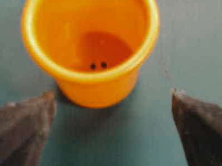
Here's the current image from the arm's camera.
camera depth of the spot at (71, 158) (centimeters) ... 17.3
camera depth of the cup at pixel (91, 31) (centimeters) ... 18.5
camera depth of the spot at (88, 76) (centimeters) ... 13.2
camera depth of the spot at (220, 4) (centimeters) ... 21.8
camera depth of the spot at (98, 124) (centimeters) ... 18.1
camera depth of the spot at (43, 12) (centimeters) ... 15.4
